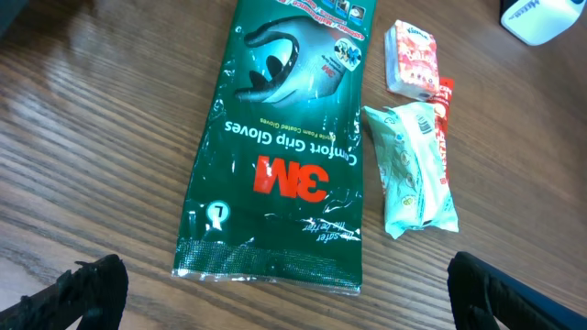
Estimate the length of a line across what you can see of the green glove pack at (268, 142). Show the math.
Actual size ≈ 13.2 cm
Opposite edges: (202, 139), (361, 147)
Size in pixels = √((361 - 202)² + (147 - 139)²) = 159 px
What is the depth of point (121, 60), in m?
0.22
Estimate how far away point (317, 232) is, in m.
0.23
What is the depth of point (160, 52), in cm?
23.1
